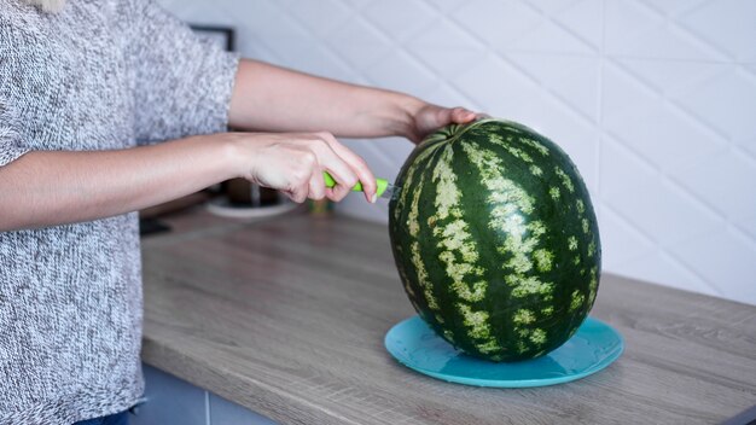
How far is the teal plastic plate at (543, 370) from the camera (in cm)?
123.1
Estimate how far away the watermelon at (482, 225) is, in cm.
113.2
